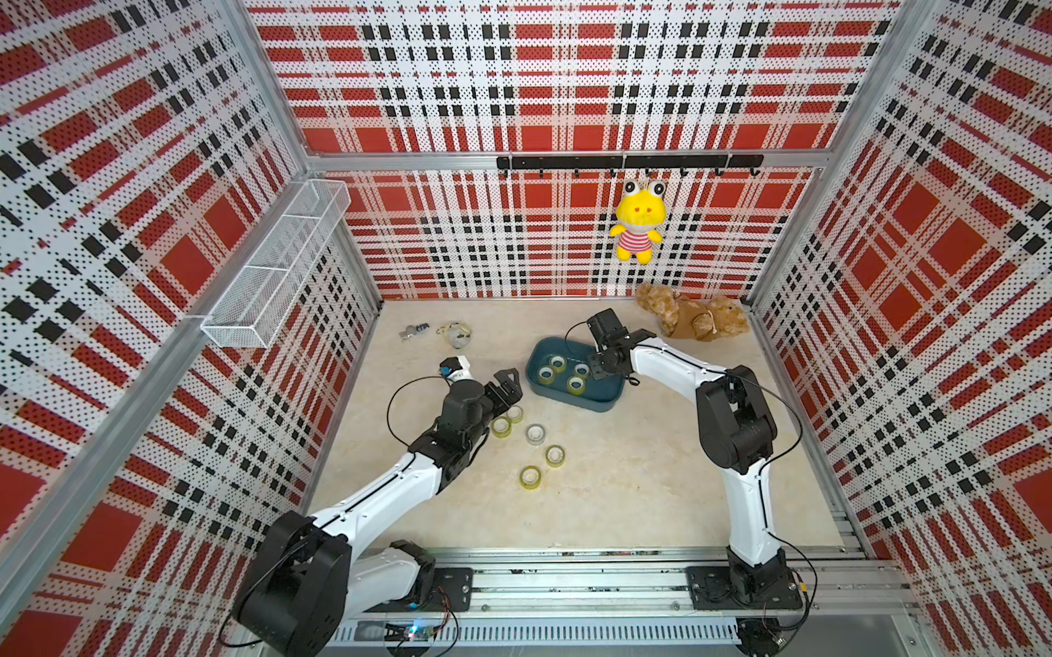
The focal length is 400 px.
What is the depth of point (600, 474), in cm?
89.9
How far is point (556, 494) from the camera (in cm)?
86.9
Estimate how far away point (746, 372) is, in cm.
58.3
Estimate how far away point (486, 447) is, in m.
0.741
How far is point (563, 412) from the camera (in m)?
1.001
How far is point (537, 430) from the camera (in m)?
0.955
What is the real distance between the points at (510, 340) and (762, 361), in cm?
70.7
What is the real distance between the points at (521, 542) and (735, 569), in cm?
39.4
